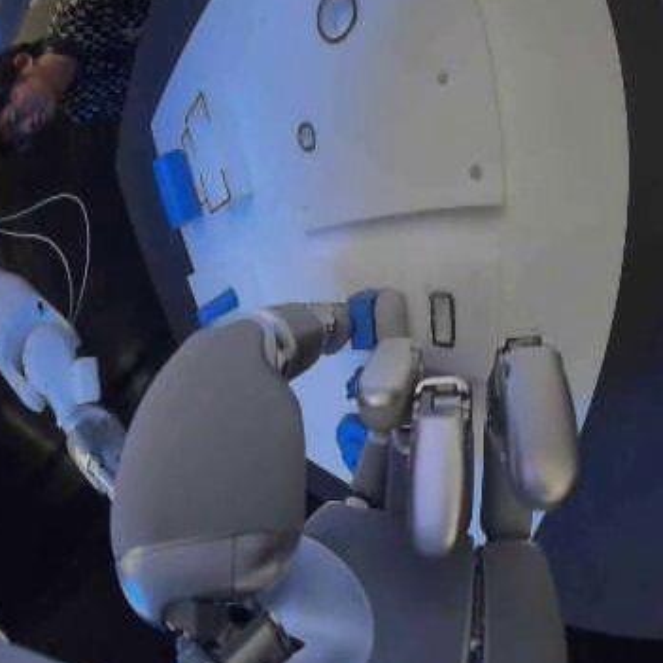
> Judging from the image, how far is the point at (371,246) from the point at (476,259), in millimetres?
around 53 millimetres
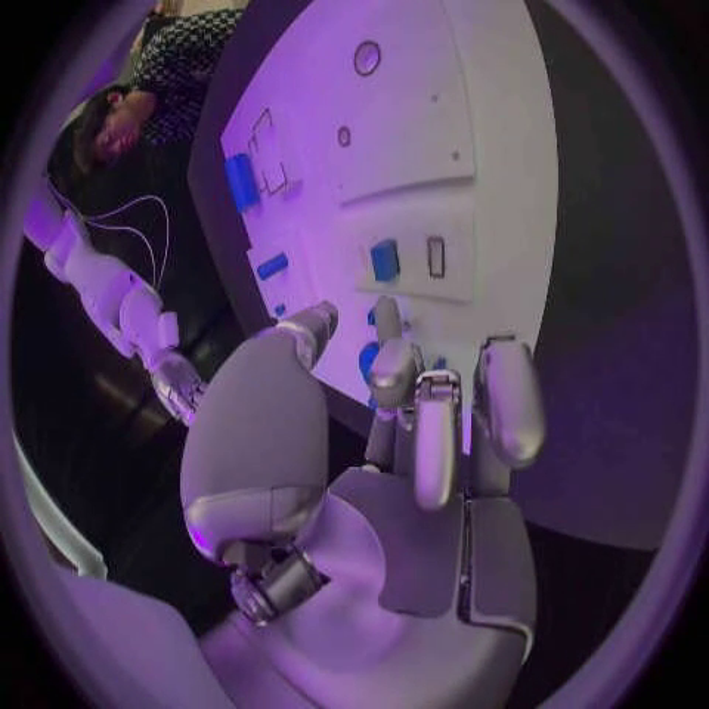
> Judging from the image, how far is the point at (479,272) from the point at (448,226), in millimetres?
around 32 millimetres
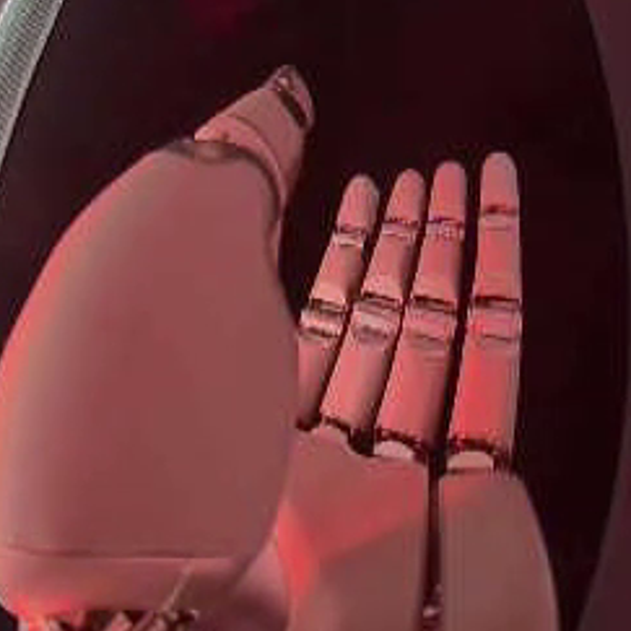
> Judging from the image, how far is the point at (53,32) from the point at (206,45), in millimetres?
around 914 millimetres
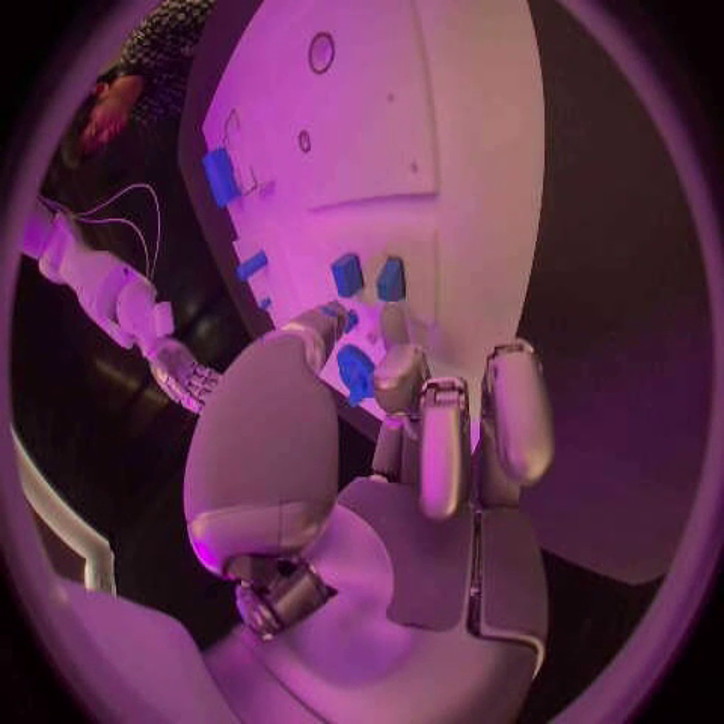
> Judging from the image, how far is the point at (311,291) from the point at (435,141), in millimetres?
around 172 millimetres
